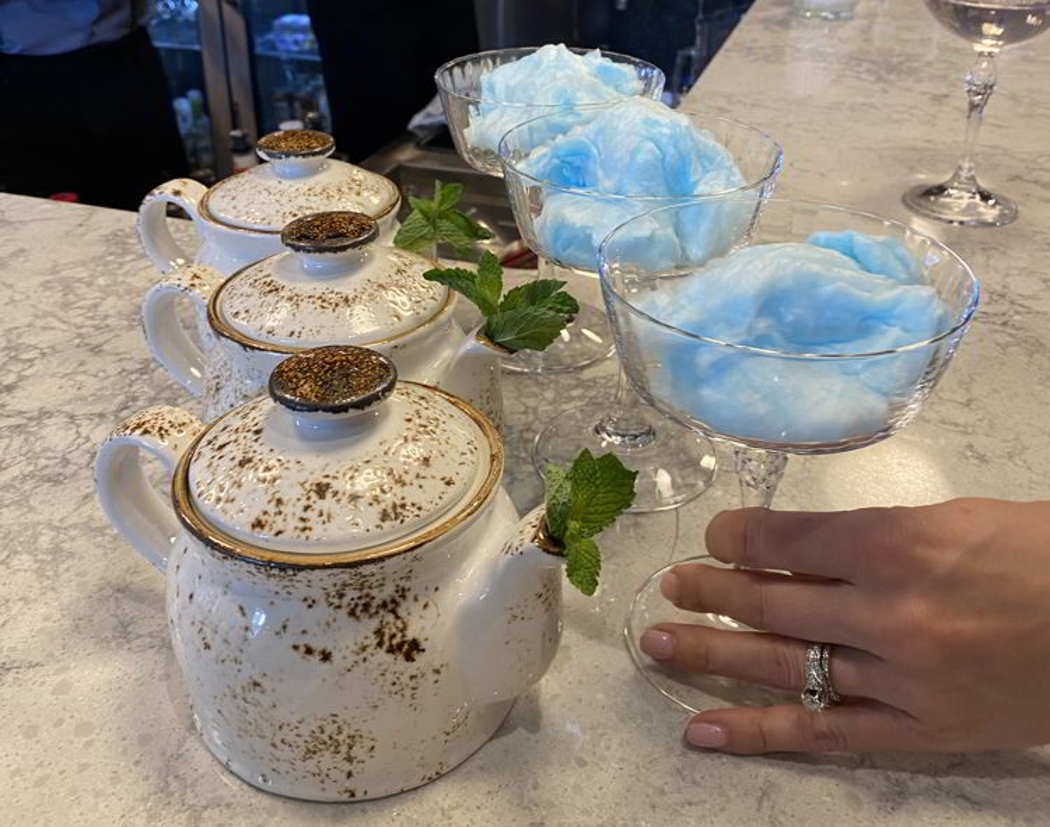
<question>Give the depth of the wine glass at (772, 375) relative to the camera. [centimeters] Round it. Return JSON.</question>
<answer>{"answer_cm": 37}</answer>
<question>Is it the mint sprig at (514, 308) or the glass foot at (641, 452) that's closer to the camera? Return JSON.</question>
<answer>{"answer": "mint sprig"}</answer>
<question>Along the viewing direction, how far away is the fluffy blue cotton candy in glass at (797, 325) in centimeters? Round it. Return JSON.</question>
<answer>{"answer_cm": 39}</answer>
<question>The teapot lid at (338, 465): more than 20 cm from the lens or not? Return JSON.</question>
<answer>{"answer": true}</answer>
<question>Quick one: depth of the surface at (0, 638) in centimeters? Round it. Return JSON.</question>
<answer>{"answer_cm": 45}</answer>
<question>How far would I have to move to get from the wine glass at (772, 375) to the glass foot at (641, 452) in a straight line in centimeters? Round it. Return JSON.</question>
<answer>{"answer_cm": 19}</answer>
